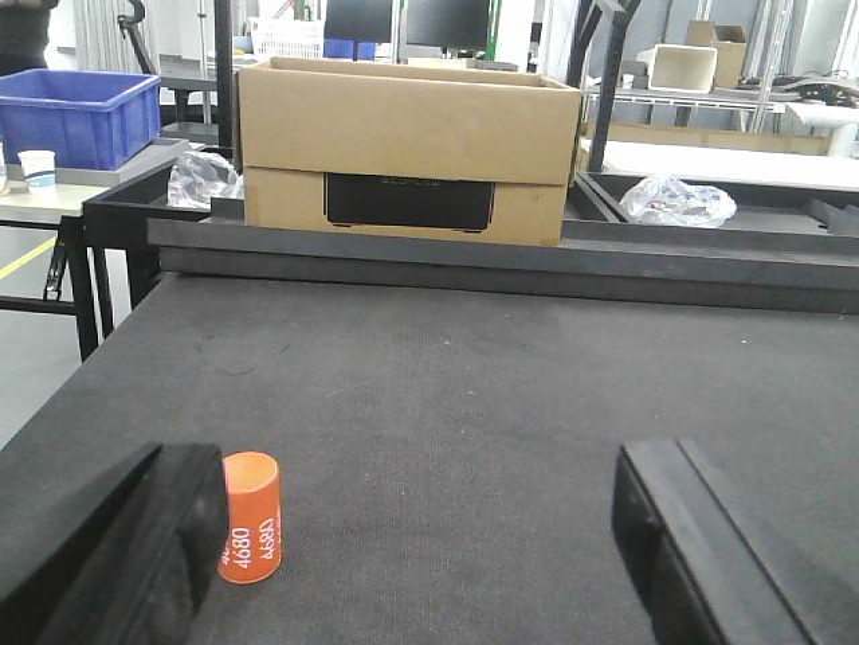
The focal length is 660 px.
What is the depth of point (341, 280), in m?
0.961
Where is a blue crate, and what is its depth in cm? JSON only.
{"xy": [97, 120], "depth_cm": 140.9}
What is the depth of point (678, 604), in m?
0.081
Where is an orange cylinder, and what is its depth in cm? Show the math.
Position in the image: (251, 551)
Opposite edges: (250, 452), (250, 582)
Apparent size = 582 - 452 = 130 px
True size: about 8.9 cm
Depth = focal length * true size / apparent size = 660 * 8.9 / 130 = 45.2 cm
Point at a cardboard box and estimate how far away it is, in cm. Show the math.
Position in the image: (380, 148)
Opposite edges: (241, 140), (571, 161)
Apparent size = sqrt((571 - 241)^2 + (161 - 140)^2) = 331 px
True size: about 45.1 cm
Depth = focal length * true size / apparent size = 660 * 45.1 / 331 = 89.9 cm
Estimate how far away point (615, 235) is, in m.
1.204
